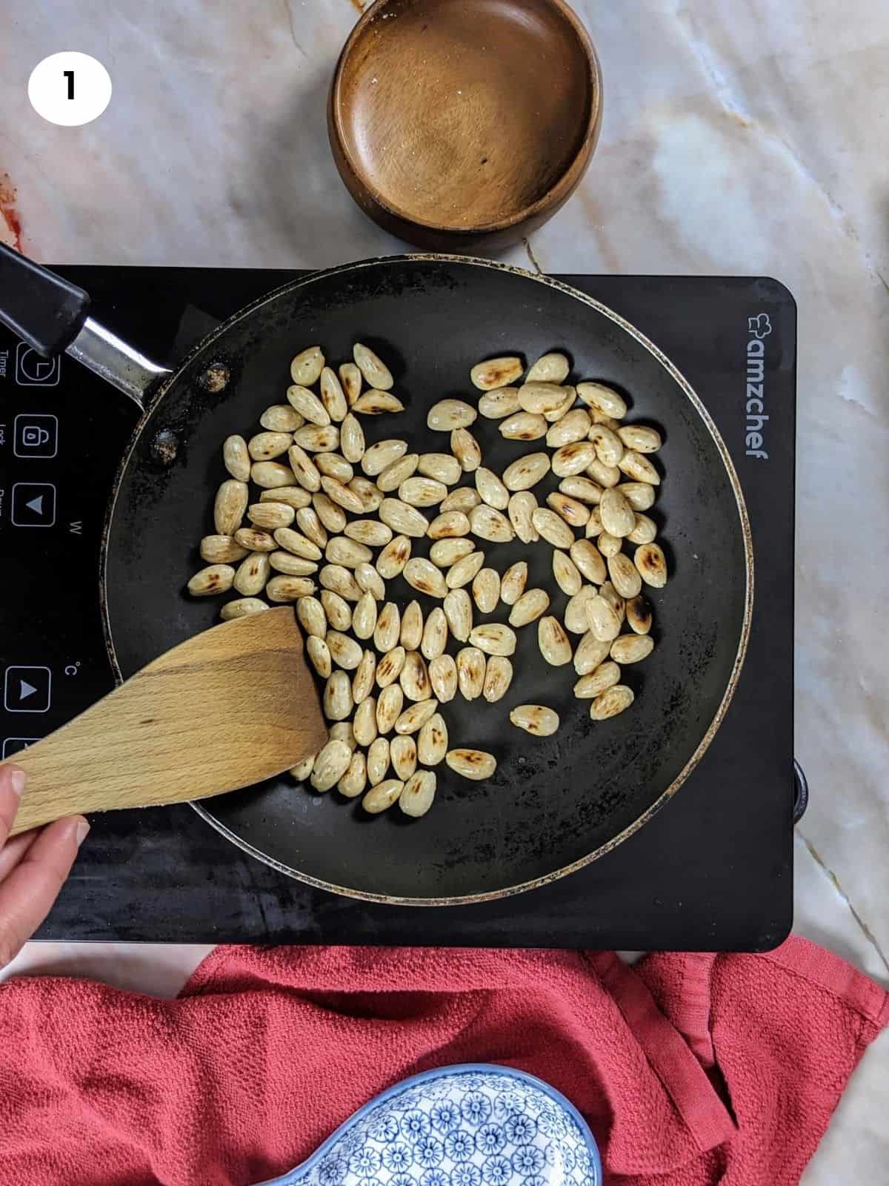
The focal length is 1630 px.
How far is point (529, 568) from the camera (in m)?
0.71
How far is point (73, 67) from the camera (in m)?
0.74
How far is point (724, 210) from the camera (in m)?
0.75
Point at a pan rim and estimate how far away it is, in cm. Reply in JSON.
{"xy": [724, 460], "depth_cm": 66.8}
